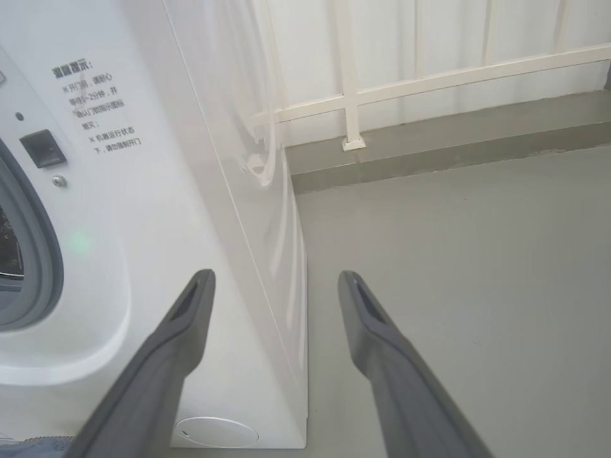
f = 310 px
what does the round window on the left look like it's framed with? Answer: It's framed by a dark grey ring that looks like plastic or rubber.
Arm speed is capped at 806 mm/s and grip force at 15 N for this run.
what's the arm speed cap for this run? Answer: The arm speed cap is 806 mm/s.
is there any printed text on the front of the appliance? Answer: Yes, there are several lines of dark Chinese text on its upper front.
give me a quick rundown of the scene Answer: A white front-loading washer or dryer stands on the left, with its round door partly cut off by the frame edge. To the right is a bare grey floor, with a low ledge and a pale railing behind it. Two grey gripper fingers reach in from the bottom.
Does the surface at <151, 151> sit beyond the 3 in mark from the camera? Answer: Yes
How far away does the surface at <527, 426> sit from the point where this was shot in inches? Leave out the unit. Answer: 16.3
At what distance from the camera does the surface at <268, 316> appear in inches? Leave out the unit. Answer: 12.3
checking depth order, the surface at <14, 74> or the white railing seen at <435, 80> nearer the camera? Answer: surface at <14, 74>
